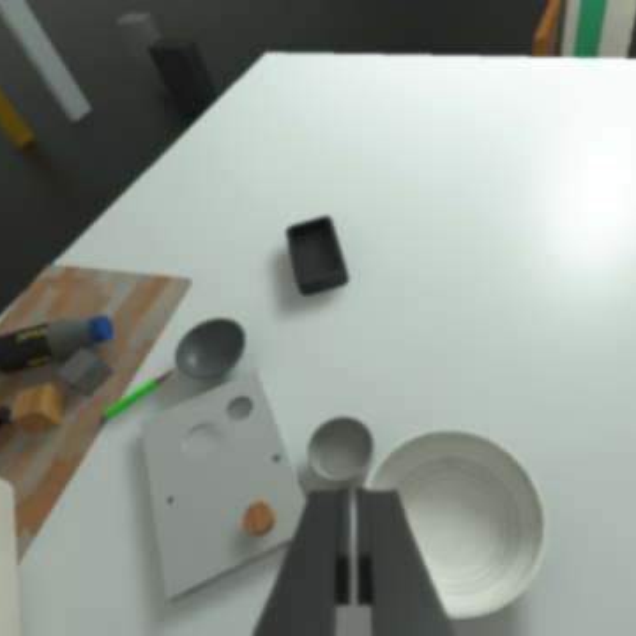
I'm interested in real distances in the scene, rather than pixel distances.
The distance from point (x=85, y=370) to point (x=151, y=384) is 2.8 in.
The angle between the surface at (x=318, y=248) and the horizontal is 0°.
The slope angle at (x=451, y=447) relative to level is 52°.
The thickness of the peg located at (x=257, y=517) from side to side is 1.0 in.
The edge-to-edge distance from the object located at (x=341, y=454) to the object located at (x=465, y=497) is 0.7 in.
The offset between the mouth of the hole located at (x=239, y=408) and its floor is 0.4 in.
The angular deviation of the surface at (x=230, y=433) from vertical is 89°.
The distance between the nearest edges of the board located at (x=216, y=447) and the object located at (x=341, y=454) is 0.6 in.
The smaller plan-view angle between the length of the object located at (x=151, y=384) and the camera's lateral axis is 35°.
